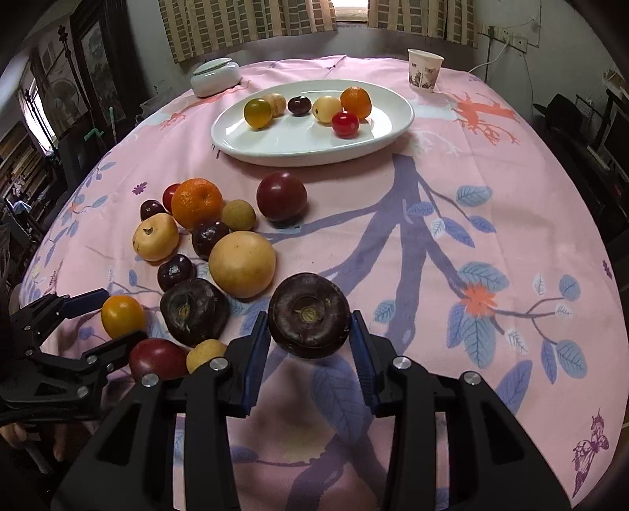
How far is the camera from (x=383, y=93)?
0.28m

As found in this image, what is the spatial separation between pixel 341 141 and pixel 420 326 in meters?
0.21

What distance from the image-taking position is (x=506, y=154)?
0.700 ft

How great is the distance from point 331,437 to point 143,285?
7.37 inches

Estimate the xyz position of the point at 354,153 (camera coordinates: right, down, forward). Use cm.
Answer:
(3.9, -9.4, 20.4)

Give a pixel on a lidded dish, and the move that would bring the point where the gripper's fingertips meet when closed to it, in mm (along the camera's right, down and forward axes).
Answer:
(214, 77), offset (-243, -487, 316)

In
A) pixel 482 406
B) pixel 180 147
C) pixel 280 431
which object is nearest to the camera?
pixel 482 406

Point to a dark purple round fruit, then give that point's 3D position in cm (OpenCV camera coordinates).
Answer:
(309, 314), at (-0.1, 2.7, 11.1)

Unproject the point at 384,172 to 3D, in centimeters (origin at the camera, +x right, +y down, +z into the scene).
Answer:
(7.2, -8.3, 21.9)

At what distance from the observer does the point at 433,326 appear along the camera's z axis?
5.15 inches

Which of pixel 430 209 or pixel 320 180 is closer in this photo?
pixel 430 209

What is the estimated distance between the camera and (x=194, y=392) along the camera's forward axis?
6.0 centimetres

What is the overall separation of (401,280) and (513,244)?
11.3 centimetres

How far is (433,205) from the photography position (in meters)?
0.19

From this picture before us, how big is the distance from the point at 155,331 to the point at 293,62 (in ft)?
2.46

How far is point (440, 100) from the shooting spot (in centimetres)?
31.7

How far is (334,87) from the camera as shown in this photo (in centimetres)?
32.4

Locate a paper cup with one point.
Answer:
[425,70]

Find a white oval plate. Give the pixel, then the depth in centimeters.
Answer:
[274,157], 19.7 centimeters

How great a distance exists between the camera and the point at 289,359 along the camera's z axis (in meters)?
0.14
